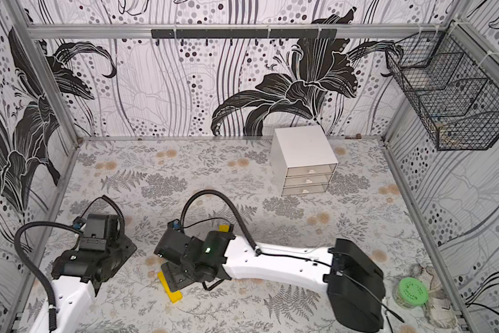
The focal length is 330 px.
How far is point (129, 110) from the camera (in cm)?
118.1
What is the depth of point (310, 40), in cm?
98.7
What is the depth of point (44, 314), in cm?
48.0
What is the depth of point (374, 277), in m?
0.521
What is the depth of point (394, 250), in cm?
94.5
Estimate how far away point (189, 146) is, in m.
1.212
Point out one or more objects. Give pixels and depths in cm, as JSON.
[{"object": "black wire basket", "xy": [462, 92], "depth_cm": 90.4}, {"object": "green round lid container", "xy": [409, 292], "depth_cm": 82.1}, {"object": "white mini drawer cabinet", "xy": [304, 161], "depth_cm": 97.8}, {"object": "crumpled beige cloth", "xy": [440, 309], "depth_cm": 80.8}]
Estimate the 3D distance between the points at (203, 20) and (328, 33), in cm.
35.0
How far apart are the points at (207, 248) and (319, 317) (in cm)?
42.9
